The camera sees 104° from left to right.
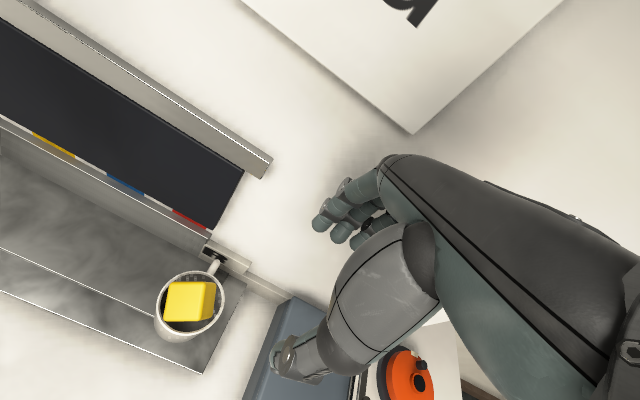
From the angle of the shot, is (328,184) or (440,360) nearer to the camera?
(328,184)

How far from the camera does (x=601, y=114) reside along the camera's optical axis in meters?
0.165

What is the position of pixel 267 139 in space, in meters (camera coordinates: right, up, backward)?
(-0.051, 0.059, -0.249)

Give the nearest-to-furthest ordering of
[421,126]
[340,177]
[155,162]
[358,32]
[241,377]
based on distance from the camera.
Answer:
[358,32]
[421,126]
[340,177]
[155,162]
[241,377]

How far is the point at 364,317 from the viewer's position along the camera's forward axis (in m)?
0.090

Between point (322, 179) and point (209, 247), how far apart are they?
0.255 meters

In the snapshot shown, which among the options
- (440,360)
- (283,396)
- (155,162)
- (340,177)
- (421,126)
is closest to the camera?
(421,126)

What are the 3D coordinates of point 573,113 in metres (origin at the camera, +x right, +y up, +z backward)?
(0.168, 0.057, -0.169)

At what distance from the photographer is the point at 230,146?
25.4cm

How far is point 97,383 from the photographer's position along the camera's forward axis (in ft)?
1.097

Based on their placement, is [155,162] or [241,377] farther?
[241,377]

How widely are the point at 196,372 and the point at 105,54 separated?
40.9cm

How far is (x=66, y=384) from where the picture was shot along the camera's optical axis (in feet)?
1.052

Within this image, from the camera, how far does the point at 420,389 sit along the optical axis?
518 mm

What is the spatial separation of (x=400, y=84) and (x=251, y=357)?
1.557 feet

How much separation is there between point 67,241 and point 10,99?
0.193m

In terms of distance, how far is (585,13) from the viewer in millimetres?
136

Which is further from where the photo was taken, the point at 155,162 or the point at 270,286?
the point at 270,286

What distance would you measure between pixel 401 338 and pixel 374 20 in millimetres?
169

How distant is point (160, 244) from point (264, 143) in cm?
30.9

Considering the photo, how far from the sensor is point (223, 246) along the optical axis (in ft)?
1.388

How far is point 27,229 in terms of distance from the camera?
35.4 centimetres

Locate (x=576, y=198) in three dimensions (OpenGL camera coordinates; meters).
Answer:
(0.211, 0.001, -0.208)
